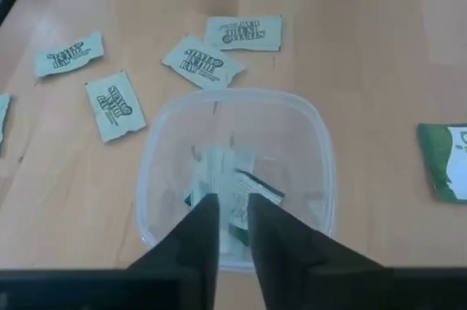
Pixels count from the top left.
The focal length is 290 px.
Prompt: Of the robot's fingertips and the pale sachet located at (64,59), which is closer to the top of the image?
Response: The pale sachet located at (64,59).

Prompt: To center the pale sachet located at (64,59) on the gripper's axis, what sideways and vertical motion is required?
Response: 13 centimeters left, then 5 centimeters up.

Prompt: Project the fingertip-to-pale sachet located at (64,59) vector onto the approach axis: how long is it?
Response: Approx. 17 centimeters.

